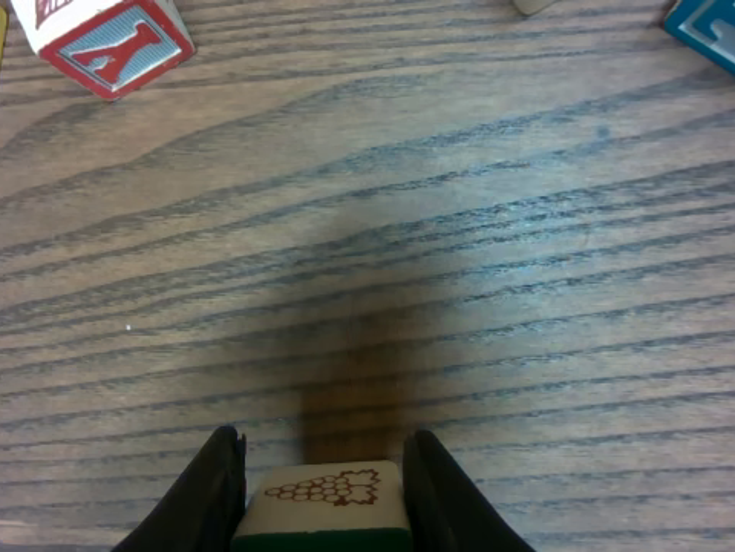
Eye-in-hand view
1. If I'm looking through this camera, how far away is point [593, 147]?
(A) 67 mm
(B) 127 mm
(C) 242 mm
(B)
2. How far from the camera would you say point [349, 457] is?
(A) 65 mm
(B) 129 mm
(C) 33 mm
(B)
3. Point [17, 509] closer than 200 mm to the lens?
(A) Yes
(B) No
(A)
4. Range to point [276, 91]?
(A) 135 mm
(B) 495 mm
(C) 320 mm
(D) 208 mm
(A)
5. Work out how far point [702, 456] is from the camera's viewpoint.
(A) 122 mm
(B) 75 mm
(A)
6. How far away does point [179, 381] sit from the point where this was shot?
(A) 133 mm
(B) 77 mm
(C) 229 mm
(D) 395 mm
(A)
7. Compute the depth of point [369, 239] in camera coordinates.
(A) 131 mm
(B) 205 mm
(A)
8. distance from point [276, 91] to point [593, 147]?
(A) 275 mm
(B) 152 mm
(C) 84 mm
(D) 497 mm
(C)
